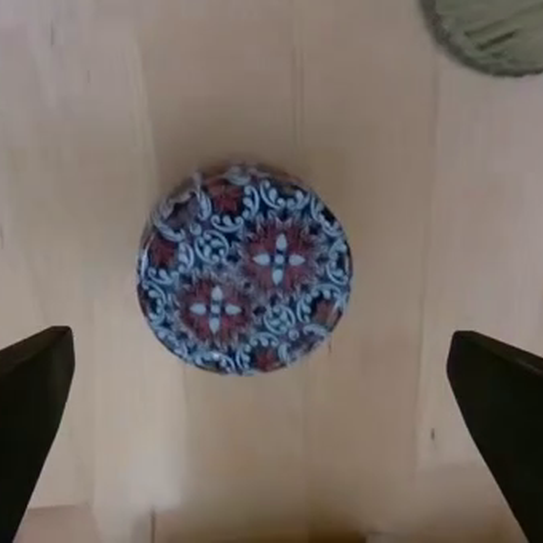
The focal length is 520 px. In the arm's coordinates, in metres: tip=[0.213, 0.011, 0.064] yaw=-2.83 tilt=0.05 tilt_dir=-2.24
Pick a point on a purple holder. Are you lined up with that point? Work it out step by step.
Purple holder: at (245, 267)
Spot straight below the gripper: (242, 286)
Gap right in the image: about 0.001 m
Gap up in the image: about 0.006 m
Image right, in the arm's axes = (cos(yaw), sin(yaw)) = (cos(-2.83), sin(-2.83)) = (-0.952, -0.307)
Image up, in the arm's axes = (-sin(yaw), cos(yaw)) = (0.307, -0.952)
Move = gap right * image right + gap up * image up = 0.001 * (-0.952, -0.307) + 0.006 * (0.307, -0.952) = (0.001, -0.006) m
New position = tip + move = (0.213, 0.011) + (0.001, -0.006) = (0.214, 0.005) m
Distance to move = sqrt(0.001^2 + (-0.006)^2) = 0.006 m
Lined up (within 0.02 m)? 0.006 < 0.02, so yes
